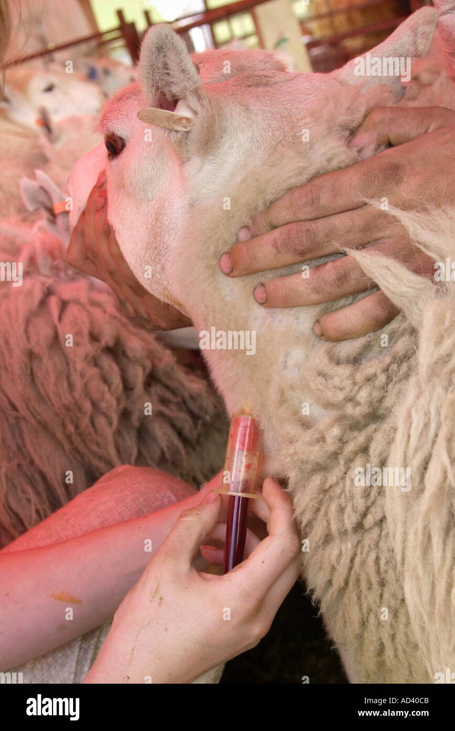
**Question:** More than 4.4 centimetres wide: is that true of the syringe barrel at (239, 484)?
**Answer:** no

**Question:** Camera distance of the syringe barrel at (239, 484) (centimetres)?
**Answer:** The syringe barrel at (239, 484) sits about 76.0 centimetres away.

